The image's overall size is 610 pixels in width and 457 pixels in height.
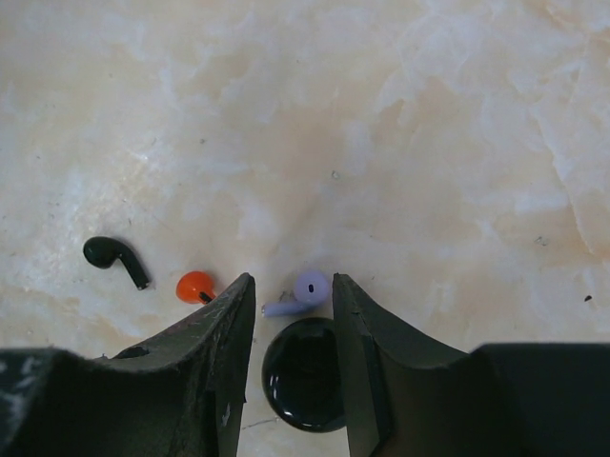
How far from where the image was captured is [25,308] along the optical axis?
17.7 cm

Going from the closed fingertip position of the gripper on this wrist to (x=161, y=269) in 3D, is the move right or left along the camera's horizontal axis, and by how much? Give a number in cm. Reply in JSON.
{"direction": "left", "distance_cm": 6.4}

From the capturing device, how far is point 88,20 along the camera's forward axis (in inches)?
6.85

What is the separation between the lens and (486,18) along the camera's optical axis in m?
0.17

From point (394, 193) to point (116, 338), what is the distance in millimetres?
148

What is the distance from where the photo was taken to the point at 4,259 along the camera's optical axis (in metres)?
0.18

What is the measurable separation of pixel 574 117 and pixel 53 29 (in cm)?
24.7

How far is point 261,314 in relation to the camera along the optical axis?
0.17m

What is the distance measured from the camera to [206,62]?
0.17 meters

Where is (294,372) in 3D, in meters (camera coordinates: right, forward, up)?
(-0.004, 0.156, -0.059)

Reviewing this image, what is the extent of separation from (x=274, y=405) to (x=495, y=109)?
166 millimetres

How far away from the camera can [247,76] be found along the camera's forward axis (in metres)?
0.17

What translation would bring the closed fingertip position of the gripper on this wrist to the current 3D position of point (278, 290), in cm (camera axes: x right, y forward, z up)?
(-0.8, 2.6, -0.8)

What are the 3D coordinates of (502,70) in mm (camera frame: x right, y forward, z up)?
(92, 171, 74)

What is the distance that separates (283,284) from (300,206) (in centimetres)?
3.7

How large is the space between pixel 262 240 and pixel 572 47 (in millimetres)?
169

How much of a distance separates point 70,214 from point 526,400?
0.20 m

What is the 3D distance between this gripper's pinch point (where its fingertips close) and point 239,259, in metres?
0.04

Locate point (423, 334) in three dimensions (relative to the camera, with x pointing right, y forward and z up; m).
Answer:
(0.028, 0.087, -0.024)

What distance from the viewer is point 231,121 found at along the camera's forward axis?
174 mm

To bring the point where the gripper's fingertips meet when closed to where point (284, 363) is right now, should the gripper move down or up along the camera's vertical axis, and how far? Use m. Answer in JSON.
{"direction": "down", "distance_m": 0.035}

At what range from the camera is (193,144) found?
17.4 centimetres
